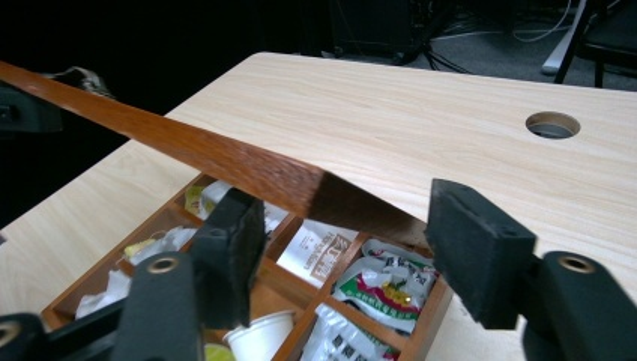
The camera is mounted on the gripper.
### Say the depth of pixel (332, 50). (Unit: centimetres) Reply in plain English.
Its depth is about 177.1 cm.

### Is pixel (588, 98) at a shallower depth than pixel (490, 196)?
no

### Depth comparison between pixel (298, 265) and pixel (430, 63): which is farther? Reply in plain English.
It's pixel (430, 63).

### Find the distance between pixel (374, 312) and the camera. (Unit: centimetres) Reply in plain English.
I'd estimate 20.6 cm.

